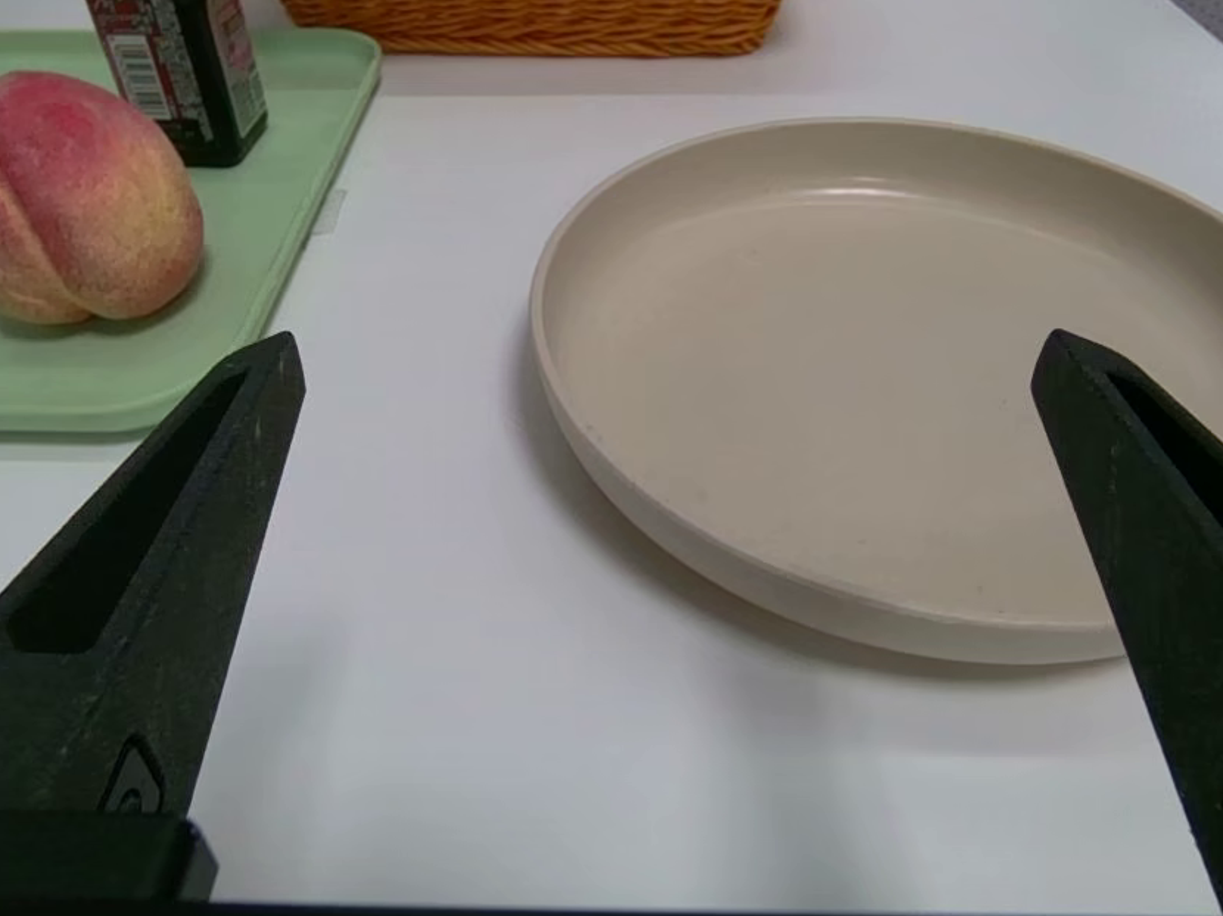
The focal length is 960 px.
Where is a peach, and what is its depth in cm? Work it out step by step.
Pixel: (67, 211)
Edges: (67, 77), (67, 321)
Size in the image = 321 − 77 = 244 px
True size ≈ 7.0 cm
Depth = focal length × true size ÷ size in the image = 960 × 7.0 ÷ 244 = 27.5 cm
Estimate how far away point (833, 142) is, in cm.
32.5
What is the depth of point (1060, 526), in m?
0.227
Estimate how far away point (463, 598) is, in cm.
22.0
